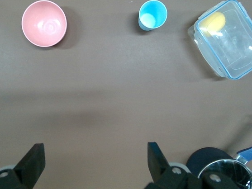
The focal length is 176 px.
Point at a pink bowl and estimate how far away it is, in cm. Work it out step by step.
Pixel: (44, 22)
Edges: (41, 0), (46, 46)
Apparent size = sqrt((46 - 41)^2 + (46 - 0)^2) = 46 px
Actual size ≈ 13.5 cm
Depth = focal length * actual size / apparent size = 176 * 13.5 / 46 = 51.7 cm
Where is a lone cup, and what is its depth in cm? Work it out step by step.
Pixel: (152, 15)
Edges: (138, 15), (167, 15)
Apparent size = 167 - 138 = 29 px
Actual size ≈ 8.2 cm
Depth = focal length * actual size / apparent size = 176 * 8.2 / 29 = 49.8 cm
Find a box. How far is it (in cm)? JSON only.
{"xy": [227, 37], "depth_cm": 50.0}
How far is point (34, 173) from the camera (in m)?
0.128
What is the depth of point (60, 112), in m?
0.584
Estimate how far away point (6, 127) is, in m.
0.593
